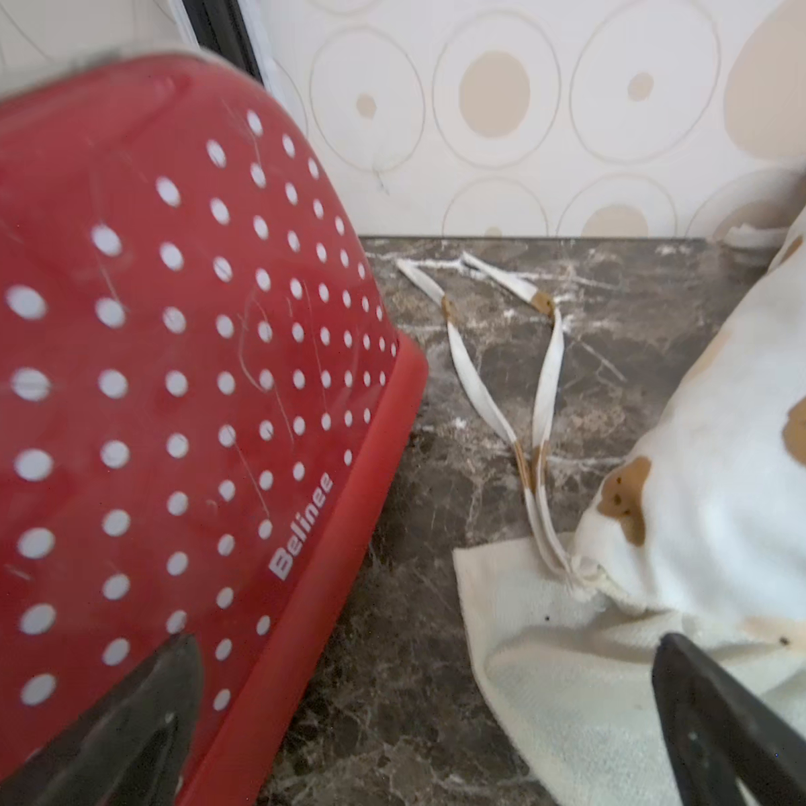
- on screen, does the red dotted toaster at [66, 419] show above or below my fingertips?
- above
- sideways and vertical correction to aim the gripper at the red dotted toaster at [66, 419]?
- 8.5 centimetres left, 3.7 centimetres up
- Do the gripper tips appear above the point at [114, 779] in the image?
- yes
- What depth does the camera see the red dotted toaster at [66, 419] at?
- 10.6 centimetres
